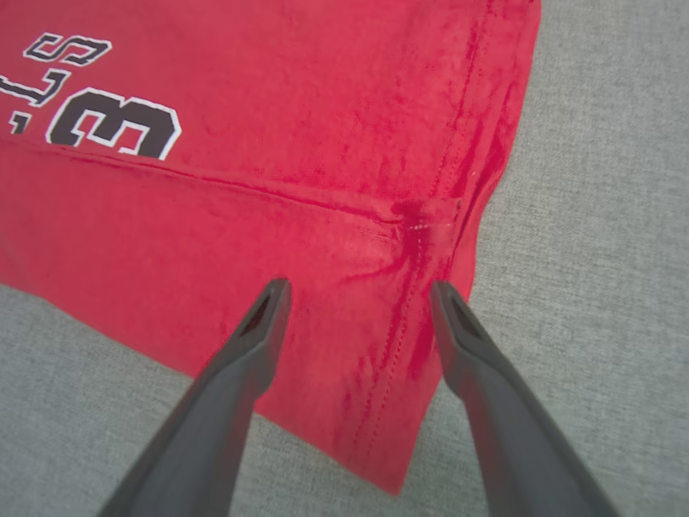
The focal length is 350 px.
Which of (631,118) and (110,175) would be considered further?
(110,175)

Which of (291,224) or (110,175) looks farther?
(110,175)

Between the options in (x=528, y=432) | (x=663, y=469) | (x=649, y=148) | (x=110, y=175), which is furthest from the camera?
(x=110, y=175)

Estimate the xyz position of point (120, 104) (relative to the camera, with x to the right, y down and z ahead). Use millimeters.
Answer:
(-120, -83, 186)

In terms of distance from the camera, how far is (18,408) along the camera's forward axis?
15.5 cm

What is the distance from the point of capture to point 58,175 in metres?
0.177

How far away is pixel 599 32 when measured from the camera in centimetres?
15.6

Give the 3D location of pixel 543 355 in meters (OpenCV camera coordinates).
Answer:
(0.069, 0.034, 0.121)

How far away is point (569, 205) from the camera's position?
0.437ft

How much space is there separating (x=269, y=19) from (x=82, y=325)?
0.179 metres

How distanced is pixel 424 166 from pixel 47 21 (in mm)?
276

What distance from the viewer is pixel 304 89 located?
0.167 metres

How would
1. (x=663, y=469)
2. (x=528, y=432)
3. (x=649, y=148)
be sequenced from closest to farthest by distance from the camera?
(x=528, y=432) < (x=663, y=469) < (x=649, y=148)

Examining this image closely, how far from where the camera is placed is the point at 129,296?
154mm

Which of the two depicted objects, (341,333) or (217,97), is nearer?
(341,333)

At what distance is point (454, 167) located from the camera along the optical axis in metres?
0.140

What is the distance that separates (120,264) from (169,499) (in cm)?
13.3

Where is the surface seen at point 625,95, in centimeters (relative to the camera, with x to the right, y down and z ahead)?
(11.9, -6.9, 14.3)

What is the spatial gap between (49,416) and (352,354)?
0.453 ft

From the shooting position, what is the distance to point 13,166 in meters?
0.183

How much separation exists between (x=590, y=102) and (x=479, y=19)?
0.063m

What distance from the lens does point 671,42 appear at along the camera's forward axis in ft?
0.489

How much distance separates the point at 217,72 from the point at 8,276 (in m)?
0.147
